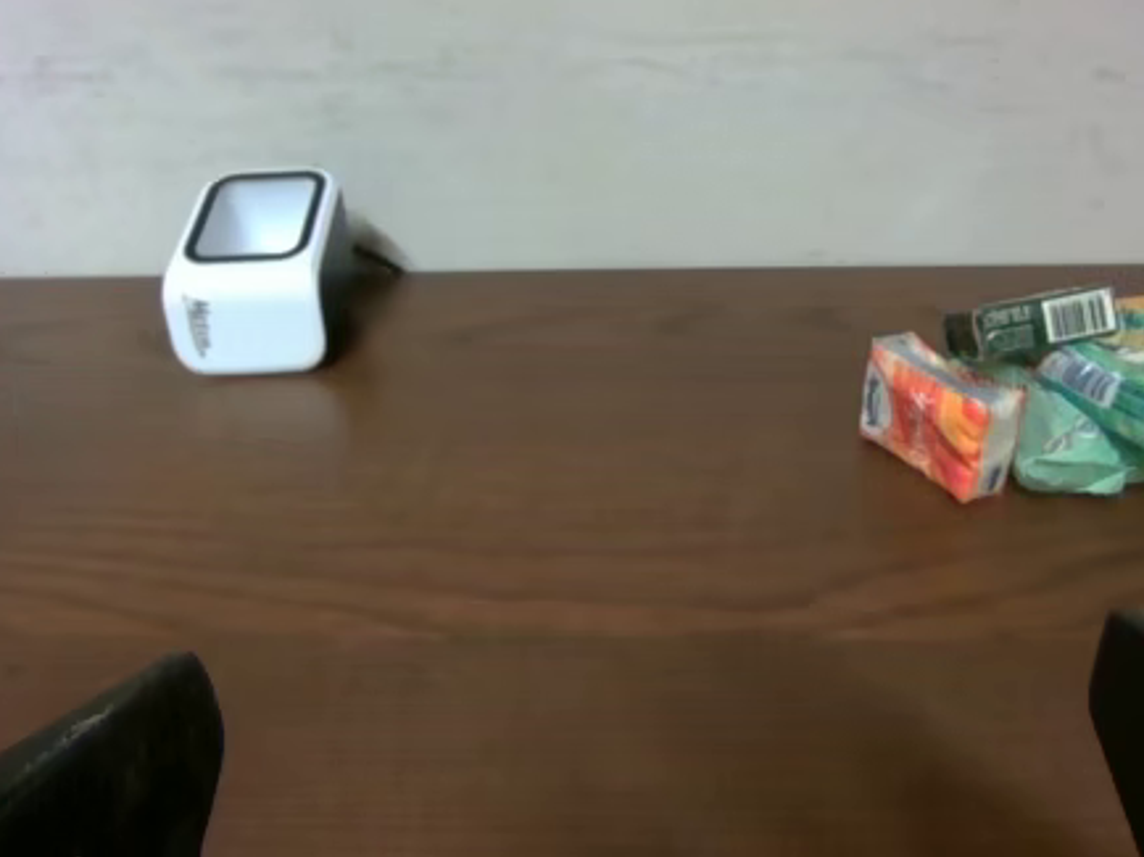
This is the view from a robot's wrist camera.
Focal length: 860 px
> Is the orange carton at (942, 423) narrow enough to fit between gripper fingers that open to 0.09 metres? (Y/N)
Y
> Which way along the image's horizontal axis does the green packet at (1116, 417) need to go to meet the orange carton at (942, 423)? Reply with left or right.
left
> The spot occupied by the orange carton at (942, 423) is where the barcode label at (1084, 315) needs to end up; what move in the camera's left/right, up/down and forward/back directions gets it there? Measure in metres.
0.071 metres to the left; 0.048 metres down; 0.017 metres back
